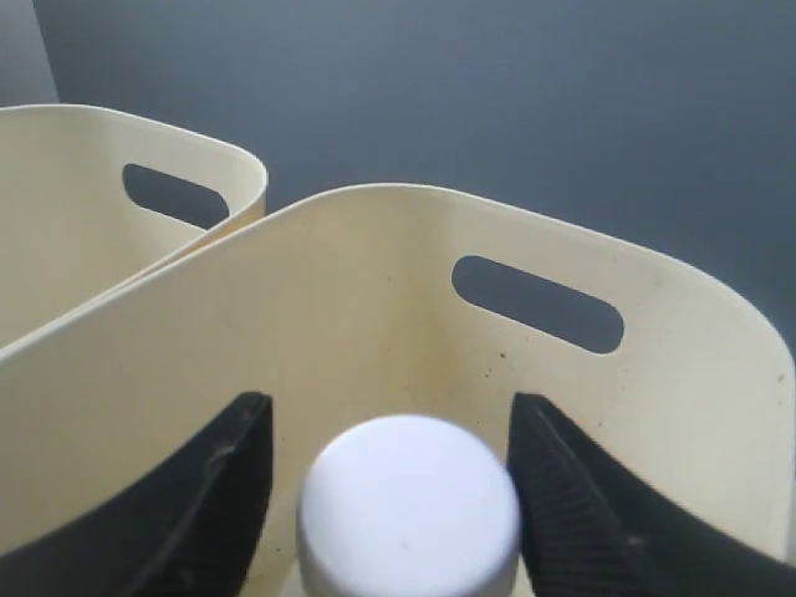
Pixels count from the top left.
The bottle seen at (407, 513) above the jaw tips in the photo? No.
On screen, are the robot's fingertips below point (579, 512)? No.
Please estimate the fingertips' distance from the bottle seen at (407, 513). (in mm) Looks like 18 mm.
